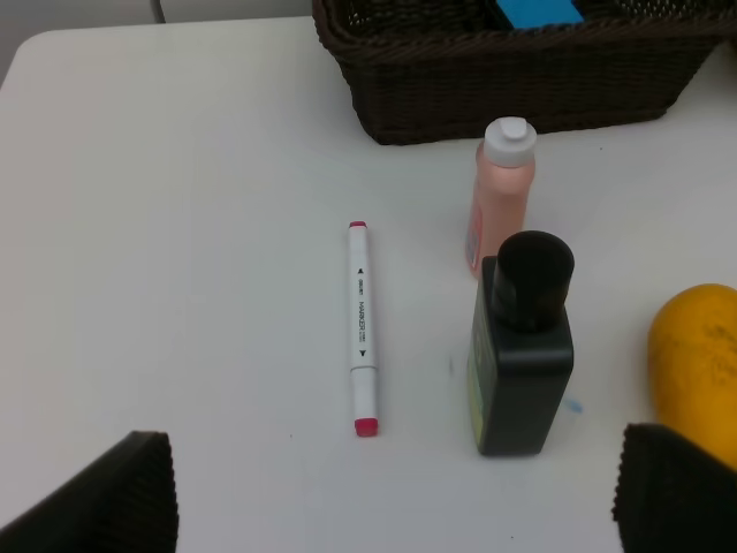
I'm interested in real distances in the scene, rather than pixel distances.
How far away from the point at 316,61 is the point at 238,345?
284 mm

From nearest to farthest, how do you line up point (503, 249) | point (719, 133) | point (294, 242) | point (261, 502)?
point (503, 249), point (261, 502), point (294, 242), point (719, 133)

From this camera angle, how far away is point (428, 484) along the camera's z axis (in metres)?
0.37

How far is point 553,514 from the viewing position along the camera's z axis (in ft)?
1.19

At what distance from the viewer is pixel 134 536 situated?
10.5cm

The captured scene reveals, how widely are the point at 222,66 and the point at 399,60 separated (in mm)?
214

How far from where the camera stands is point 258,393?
16.05 inches

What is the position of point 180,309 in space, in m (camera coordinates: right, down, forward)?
(-0.124, 0.018, 0.445)

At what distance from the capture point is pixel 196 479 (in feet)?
1.24

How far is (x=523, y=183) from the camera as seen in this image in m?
0.39

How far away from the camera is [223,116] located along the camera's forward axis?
556 millimetres

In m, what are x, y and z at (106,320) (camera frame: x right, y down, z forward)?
(-0.168, 0.025, 0.440)

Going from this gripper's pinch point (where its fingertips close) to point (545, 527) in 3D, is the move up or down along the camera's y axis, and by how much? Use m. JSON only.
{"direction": "down", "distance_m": 0.095}

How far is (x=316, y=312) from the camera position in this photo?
17.38 inches

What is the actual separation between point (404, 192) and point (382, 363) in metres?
0.14

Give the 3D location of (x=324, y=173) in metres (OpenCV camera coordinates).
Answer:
(-0.037, -0.080, 0.517)

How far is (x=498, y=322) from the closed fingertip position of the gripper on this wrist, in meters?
0.19

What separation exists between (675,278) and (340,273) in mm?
216

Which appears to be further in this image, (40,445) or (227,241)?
(227,241)

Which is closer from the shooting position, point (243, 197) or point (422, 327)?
point (422, 327)

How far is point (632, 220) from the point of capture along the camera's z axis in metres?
0.48

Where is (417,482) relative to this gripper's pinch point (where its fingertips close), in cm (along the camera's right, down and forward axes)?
(1.9, 7.7, 25.0)

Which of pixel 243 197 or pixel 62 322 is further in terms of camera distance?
pixel 243 197

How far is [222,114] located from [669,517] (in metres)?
0.51

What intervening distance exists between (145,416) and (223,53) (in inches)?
13.48

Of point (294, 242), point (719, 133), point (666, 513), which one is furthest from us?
point (719, 133)

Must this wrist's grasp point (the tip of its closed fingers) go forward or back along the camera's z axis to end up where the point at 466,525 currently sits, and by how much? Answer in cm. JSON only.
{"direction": "forward", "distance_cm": 23.6}
